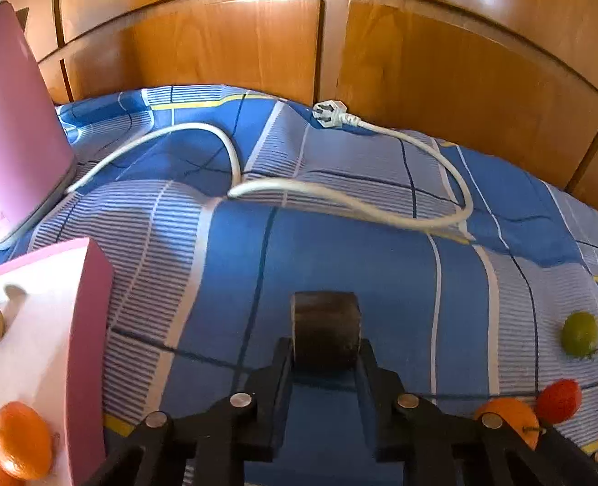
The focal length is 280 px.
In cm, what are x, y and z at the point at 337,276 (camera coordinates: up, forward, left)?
(-1.7, 13.8, -1.9)

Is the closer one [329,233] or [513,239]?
[329,233]

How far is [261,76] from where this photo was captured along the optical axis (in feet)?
0.87

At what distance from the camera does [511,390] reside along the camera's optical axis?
10.3 centimetres

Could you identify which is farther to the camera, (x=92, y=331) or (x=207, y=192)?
(x=207, y=192)

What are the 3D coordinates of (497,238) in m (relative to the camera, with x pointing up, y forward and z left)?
(0.008, 0.177, -0.152)

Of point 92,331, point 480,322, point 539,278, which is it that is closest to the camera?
point 92,331

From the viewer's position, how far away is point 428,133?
0.28 meters

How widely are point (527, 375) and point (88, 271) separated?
24.5 cm

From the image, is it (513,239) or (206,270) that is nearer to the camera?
(206,270)

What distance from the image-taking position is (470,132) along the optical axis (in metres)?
0.26

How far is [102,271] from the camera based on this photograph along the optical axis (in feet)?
0.42

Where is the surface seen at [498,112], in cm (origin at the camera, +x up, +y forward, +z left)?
(15.8, 23.6, -22.1)

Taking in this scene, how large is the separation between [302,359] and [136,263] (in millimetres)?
115

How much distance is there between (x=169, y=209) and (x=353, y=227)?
10.8cm

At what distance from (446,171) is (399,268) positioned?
141 millimetres

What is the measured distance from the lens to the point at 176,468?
0.05 meters

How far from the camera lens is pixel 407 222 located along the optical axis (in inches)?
6.10

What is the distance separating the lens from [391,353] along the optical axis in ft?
0.39

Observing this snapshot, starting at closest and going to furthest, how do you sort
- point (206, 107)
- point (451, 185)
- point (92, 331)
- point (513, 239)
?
point (92, 331) < point (513, 239) < point (451, 185) < point (206, 107)

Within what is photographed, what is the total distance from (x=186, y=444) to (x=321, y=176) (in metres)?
0.18

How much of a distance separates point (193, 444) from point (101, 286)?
10.7 cm

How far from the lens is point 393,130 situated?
0.25 meters
